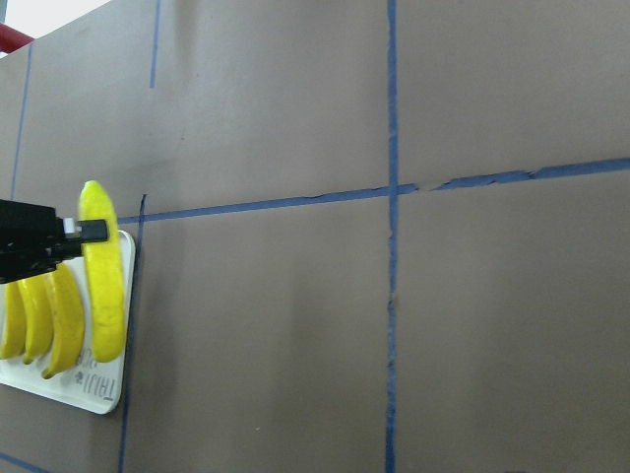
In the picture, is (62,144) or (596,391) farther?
(62,144)

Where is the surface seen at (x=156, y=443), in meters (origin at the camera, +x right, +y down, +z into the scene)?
(-0.212, 0.276, 0.602)

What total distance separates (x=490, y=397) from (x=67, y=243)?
0.441 m

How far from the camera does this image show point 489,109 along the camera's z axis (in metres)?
0.431

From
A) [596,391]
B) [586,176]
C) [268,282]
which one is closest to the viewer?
[596,391]

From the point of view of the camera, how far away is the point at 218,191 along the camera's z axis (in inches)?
23.75

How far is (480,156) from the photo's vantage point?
16.92 inches

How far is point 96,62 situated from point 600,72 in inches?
30.32

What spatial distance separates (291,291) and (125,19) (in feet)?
1.895

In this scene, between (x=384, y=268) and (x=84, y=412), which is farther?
(x=84, y=412)

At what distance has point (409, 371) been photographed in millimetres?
438

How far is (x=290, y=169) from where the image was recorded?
0.545 m

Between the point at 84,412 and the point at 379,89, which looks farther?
the point at 84,412

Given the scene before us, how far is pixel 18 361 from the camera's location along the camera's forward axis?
803 mm

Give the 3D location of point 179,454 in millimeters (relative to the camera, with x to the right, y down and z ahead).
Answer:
(-173, 279, 577)

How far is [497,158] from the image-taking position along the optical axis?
0.421m

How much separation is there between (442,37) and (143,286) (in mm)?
506

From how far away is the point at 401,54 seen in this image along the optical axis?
0.488 m

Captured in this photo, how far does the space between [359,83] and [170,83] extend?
32.4 cm

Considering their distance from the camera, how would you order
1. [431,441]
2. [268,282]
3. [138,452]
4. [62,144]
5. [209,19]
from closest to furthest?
[431,441] < [268,282] < [138,452] < [209,19] < [62,144]

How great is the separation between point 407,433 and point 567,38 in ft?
1.274

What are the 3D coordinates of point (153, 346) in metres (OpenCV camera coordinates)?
(-0.226, 0.154, 0.631)

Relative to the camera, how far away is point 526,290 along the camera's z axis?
0.395 metres
